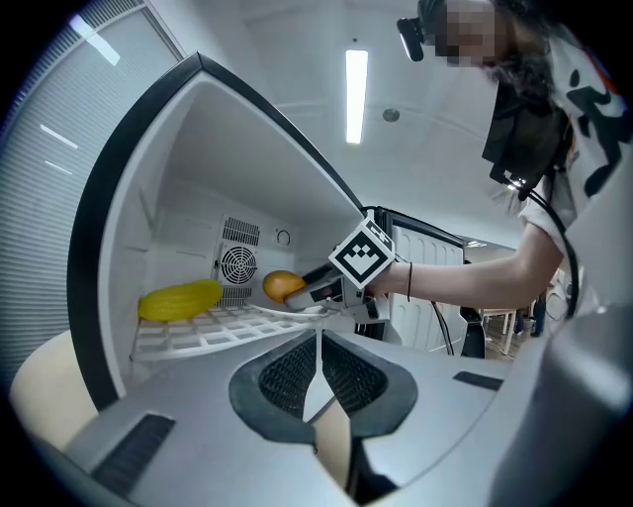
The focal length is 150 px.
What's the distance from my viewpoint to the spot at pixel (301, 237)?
43 cm.
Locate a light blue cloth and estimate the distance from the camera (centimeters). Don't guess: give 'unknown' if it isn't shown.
unknown
